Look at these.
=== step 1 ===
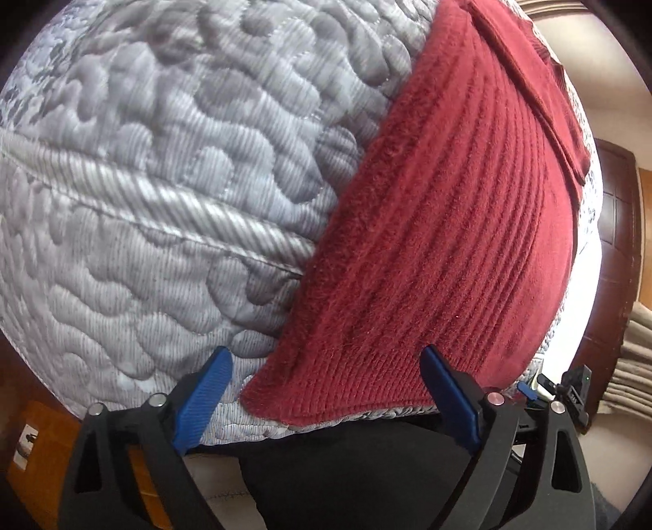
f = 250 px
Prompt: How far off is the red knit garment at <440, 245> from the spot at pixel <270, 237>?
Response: 0.094 m

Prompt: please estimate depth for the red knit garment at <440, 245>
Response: 0.133 m

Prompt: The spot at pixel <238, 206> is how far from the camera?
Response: 0.090 m

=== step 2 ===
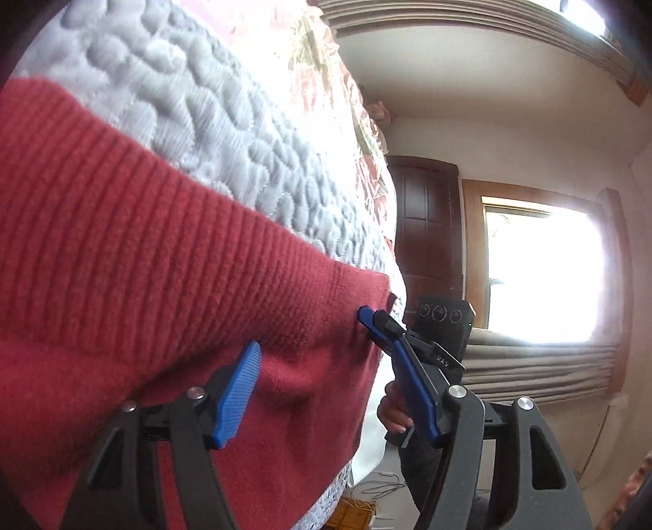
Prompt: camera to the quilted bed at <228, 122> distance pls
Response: 0.101 m

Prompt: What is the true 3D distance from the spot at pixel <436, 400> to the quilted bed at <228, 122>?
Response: 0.151 m

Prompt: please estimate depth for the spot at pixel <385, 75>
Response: 1.234 m

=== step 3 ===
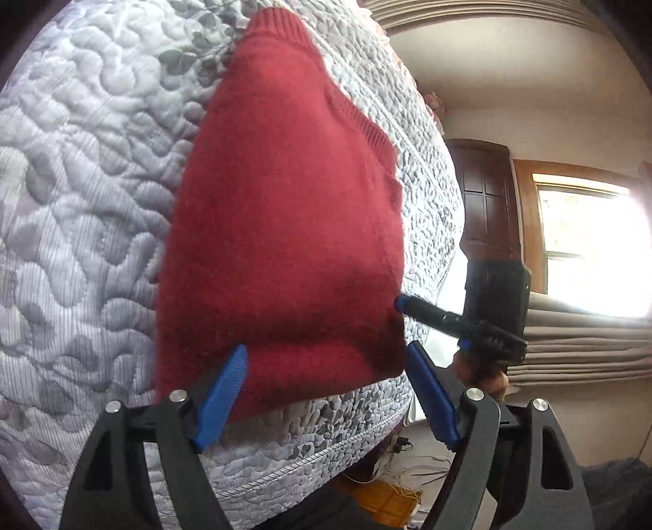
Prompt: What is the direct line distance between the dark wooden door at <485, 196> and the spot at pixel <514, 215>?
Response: 0.230 m

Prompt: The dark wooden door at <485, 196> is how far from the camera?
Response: 1.289 m

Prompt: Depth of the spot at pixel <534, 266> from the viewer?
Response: 1.136 m

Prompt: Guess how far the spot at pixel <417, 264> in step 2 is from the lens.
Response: 1.387 m

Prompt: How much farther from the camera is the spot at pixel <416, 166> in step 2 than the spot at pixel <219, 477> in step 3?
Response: 1.330 m

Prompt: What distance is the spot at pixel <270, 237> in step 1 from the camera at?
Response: 0.103 m

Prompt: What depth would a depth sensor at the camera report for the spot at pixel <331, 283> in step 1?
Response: 0.116 m

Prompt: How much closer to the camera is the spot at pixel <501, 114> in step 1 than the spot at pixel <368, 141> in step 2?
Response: 0.917 m

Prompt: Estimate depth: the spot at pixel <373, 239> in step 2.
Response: 0.312 m

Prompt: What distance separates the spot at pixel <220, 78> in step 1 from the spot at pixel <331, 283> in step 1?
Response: 0.099 m

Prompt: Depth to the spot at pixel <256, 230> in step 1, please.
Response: 0.098 m

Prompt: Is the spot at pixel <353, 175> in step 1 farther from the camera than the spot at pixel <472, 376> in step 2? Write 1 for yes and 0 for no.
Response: 0

